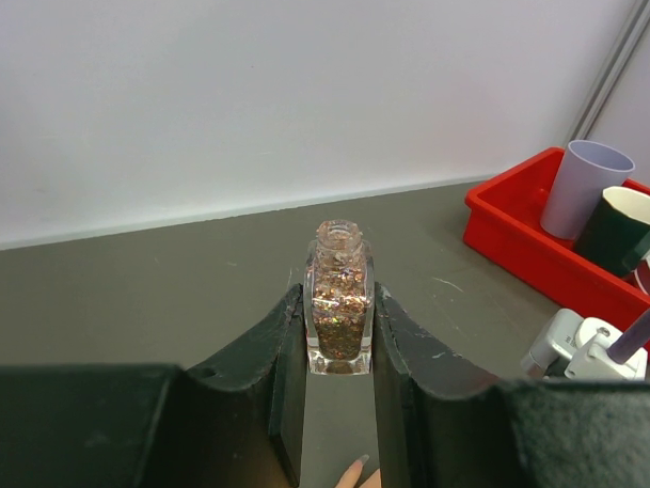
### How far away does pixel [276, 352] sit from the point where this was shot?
0.089m.

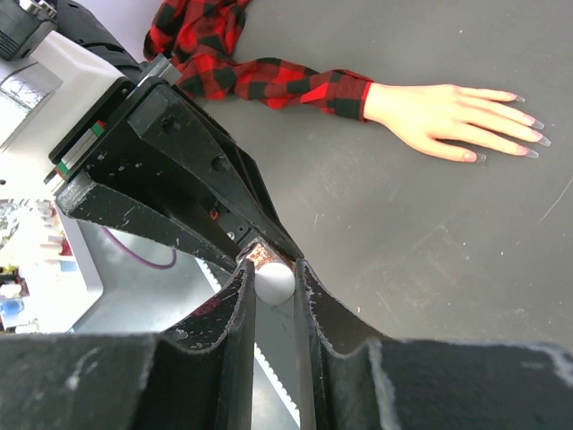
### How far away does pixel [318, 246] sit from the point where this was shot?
0.498m.

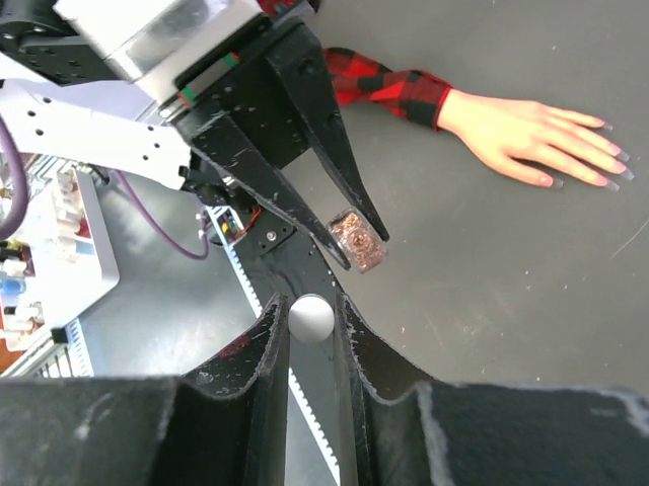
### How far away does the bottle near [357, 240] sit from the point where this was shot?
0.209m.

